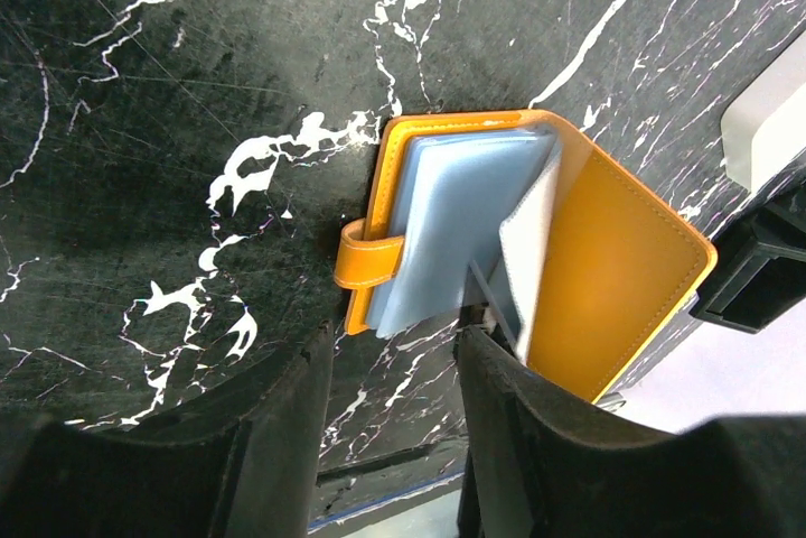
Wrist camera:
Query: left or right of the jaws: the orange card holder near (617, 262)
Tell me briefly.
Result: Horizontally, the orange card holder near (617, 262) is offset from the gripper to the right.
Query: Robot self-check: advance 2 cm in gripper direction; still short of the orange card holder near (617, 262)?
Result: Yes.
